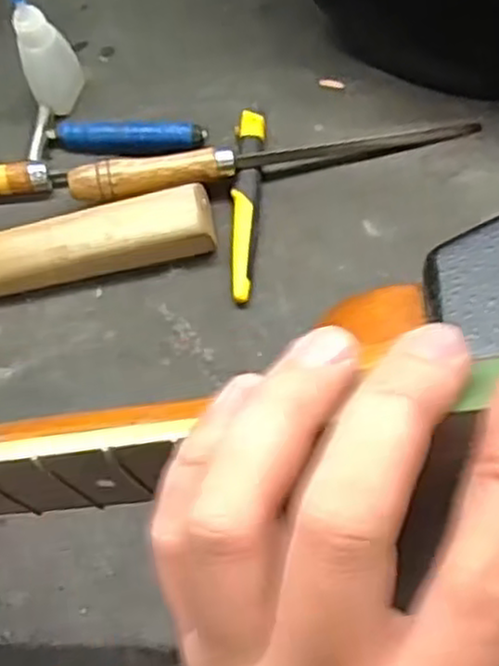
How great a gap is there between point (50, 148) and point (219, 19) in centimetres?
13.9

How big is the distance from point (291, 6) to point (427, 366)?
38.2 cm

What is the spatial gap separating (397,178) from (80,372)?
210mm

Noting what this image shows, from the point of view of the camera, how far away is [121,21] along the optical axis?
1.627ft

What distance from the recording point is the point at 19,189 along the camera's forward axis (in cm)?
43.5

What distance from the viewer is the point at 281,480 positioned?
6.33 inches

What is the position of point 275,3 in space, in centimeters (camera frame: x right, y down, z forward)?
(1.7, -20.9, 48.7)

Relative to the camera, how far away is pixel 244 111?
44.1 centimetres

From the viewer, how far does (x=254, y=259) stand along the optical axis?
41.3cm

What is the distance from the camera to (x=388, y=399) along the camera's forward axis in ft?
0.524

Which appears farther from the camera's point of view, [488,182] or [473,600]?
[488,182]

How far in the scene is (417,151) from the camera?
43.3cm

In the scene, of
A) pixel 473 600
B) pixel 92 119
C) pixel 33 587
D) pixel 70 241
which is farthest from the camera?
pixel 92 119

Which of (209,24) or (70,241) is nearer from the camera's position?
(70,241)

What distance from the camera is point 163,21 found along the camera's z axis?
0.494m

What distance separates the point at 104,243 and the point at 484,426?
279 millimetres

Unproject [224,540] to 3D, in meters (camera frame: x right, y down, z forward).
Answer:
(-0.005, 0.045, 0.155)

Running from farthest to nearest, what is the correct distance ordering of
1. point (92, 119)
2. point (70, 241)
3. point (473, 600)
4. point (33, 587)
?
point (92, 119) > point (70, 241) > point (33, 587) > point (473, 600)

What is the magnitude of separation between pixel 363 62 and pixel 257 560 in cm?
37.5

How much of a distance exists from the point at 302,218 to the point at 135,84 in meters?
0.141

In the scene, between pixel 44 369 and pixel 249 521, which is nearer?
pixel 249 521

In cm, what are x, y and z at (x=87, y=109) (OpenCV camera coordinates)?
(-9.7, -13.4, 45.9)

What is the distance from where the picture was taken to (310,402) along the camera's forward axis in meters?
0.169
